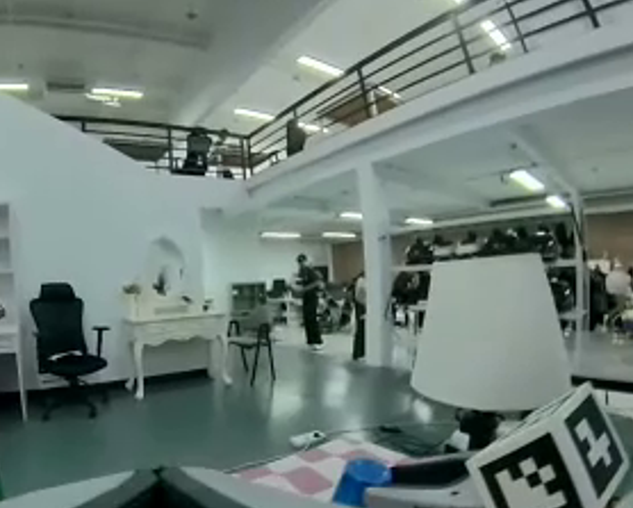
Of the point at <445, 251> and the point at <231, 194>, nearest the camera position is the point at <445, 251>.
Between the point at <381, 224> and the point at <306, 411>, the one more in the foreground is the point at <306, 411>.
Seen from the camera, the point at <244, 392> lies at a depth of 3.16 m.
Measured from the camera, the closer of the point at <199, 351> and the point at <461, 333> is the point at <461, 333>.
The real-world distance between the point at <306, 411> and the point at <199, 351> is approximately 1.39 m.
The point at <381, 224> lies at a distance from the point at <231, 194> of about 2.73 m.
